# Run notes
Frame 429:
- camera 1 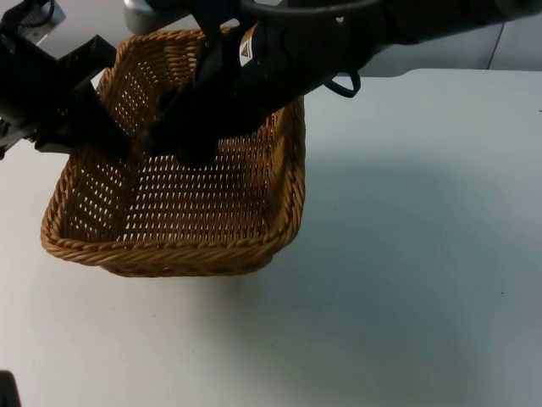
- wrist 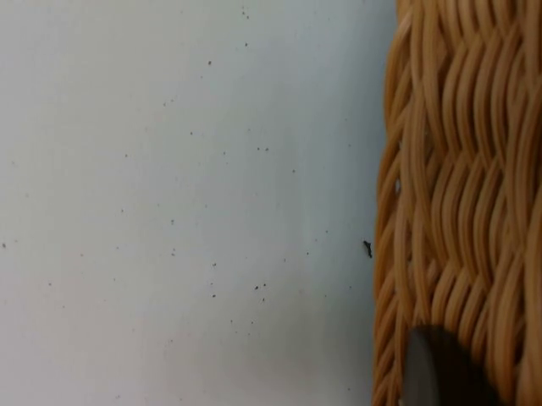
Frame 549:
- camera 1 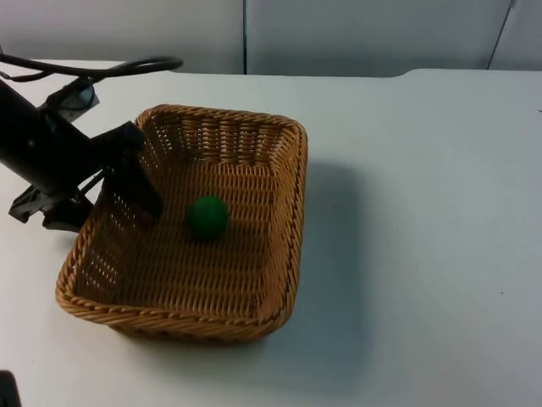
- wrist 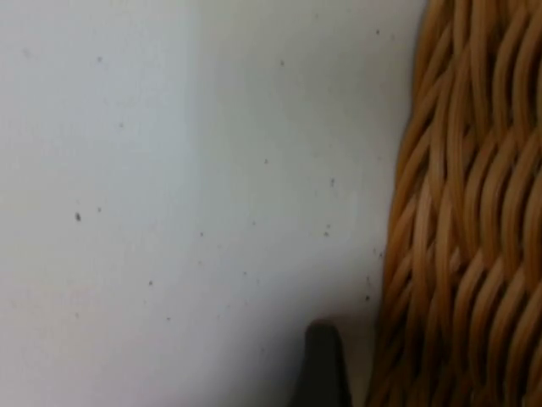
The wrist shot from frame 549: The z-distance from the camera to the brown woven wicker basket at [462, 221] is 10.8 centimetres.
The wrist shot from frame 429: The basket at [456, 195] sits 10.9 centimetres from the camera.
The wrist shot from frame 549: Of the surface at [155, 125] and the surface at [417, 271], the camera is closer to the surface at [155, 125].
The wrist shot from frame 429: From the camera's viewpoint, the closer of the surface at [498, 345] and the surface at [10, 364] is the surface at [498, 345].
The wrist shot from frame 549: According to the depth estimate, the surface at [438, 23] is 11.0 centimetres from the camera.
